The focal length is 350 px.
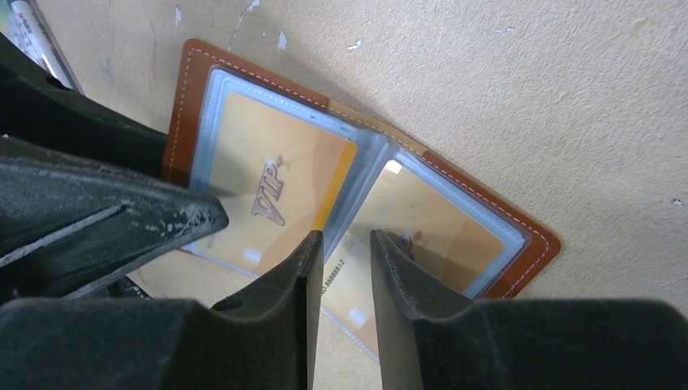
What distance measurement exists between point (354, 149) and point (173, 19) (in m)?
0.131

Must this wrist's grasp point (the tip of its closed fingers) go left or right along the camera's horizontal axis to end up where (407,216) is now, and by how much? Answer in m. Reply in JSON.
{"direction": "right", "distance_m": 0.025}

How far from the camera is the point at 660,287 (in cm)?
10.9

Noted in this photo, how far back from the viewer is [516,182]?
0.122m

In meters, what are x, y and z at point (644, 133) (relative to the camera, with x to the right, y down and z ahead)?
(0.084, -0.019, 0.100)

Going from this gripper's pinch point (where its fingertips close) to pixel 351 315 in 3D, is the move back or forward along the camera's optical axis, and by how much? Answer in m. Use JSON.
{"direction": "forward", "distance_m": 0.028}

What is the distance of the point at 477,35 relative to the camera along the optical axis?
11.5cm

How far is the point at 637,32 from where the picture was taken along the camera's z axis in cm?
9.5

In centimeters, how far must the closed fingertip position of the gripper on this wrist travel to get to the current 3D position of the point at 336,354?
8.6

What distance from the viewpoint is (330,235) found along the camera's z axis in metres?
0.159

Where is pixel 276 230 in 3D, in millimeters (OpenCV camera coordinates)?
(-33, 13, 157)

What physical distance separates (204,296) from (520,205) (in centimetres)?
22.0

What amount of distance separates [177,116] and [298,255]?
70 mm

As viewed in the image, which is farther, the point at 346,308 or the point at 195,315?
the point at 346,308

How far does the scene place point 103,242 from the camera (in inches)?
4.97

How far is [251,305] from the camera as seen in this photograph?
7.2 cm

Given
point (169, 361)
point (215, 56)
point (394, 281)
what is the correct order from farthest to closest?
1. point (215, 56)
2. point (394, 281)
3. point (169, 361)

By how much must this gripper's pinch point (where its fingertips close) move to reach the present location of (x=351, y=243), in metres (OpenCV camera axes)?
(0.002, 0.004, 0.011)

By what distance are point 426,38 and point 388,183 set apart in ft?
0.178

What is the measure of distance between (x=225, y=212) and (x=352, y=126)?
2.35 inches

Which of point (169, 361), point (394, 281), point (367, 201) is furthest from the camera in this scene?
point (367, 201)

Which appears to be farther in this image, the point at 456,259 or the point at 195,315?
the point at 456,259

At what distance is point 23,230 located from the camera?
116mm

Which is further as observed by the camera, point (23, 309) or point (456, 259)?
point (456, 259)

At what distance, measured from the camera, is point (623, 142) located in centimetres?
10.3

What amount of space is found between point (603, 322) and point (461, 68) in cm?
10.5

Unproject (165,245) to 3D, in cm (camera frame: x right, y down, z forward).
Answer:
(-7.0, 1.7, 13.3)
